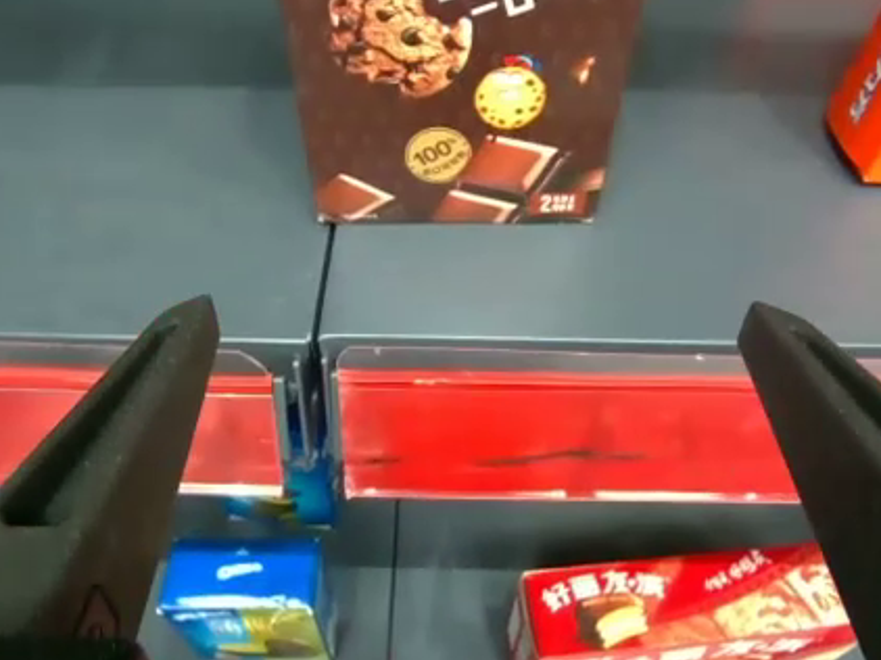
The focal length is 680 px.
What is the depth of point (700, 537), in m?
0.575
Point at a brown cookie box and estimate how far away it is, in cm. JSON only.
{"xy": [449, 92], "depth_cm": 18.6}
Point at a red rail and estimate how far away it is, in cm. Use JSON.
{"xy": [606, 431], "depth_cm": 19.4}
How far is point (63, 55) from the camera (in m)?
0.298
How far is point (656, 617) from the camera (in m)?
0.440
